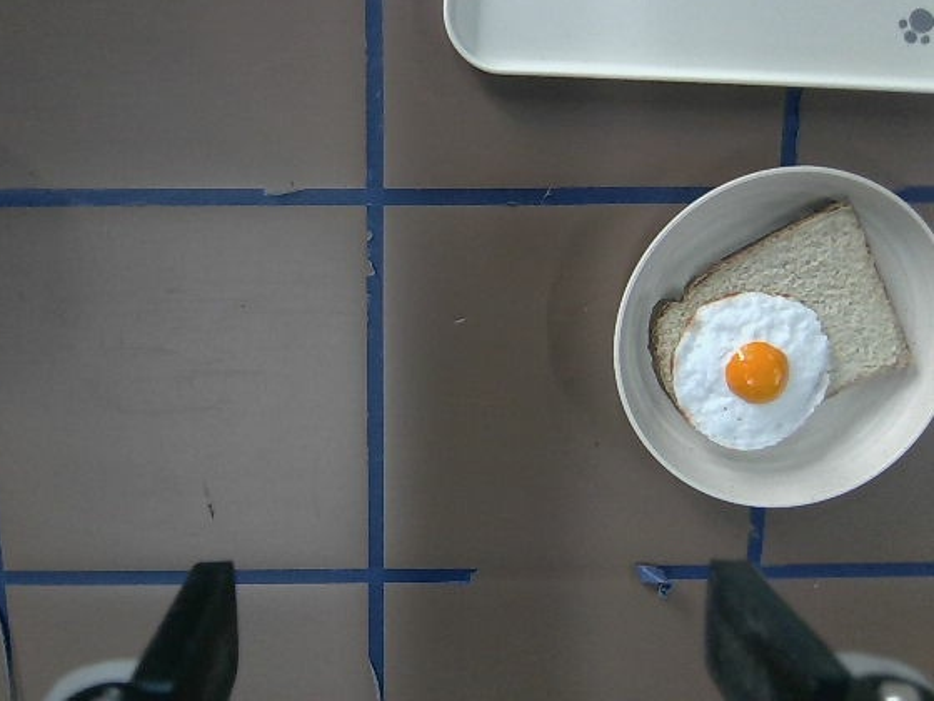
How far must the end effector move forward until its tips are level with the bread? about 290 millimeters
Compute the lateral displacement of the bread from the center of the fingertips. 221 millimeters right
